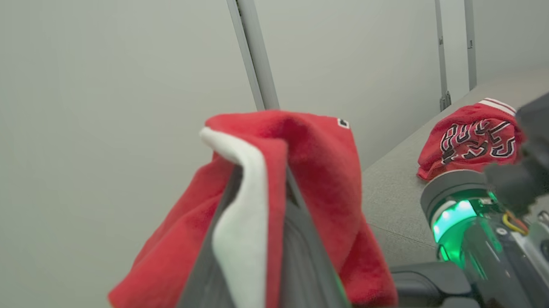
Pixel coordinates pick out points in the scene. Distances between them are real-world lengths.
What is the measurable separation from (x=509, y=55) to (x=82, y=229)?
156.8 centimetres

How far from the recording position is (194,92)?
653 millimetres

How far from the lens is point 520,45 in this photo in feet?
3.739

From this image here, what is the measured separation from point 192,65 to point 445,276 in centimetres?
62.4

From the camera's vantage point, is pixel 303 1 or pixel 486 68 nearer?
pixel 303 1

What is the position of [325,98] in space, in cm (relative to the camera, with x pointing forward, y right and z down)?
(93.8, 16.1, -17.8)

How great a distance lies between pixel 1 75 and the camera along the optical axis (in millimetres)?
437

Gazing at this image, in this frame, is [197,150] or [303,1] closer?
[197,150]

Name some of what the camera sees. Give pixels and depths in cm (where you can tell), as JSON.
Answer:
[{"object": "seat", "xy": [402, 199], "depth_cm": 54.8}, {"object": "clothing", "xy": [317, 175]}]

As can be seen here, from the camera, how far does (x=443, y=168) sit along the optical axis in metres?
0.518

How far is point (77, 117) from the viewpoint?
51.5cm

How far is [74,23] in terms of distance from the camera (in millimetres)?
489

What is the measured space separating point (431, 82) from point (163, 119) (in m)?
1.290

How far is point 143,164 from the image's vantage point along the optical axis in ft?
1.975

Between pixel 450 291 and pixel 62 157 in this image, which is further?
pixel 62 157

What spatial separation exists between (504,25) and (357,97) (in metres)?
0.715

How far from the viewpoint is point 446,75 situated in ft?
4.680

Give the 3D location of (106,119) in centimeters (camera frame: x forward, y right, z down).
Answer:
(54.6, -31.7, -6.5)
